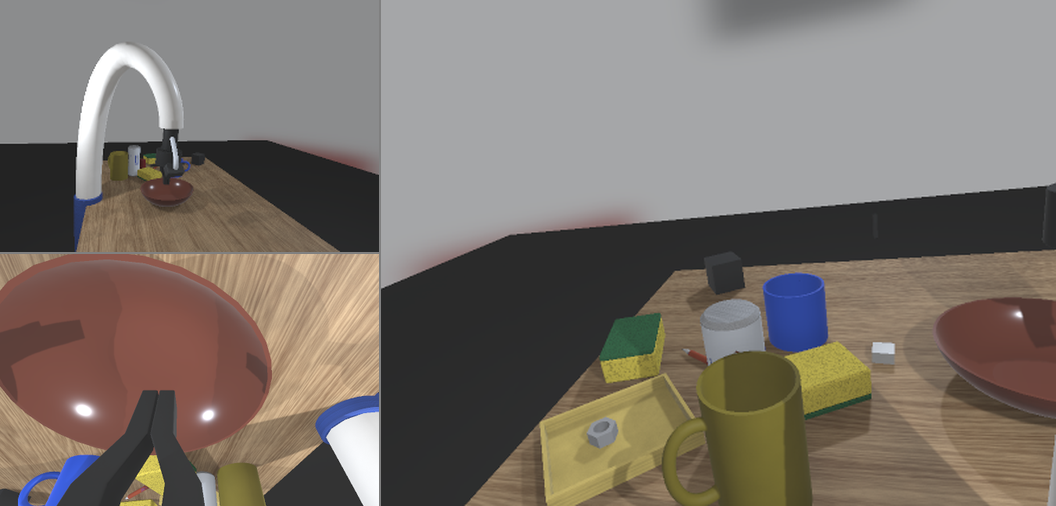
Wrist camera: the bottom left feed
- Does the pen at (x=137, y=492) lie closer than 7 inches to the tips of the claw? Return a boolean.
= false
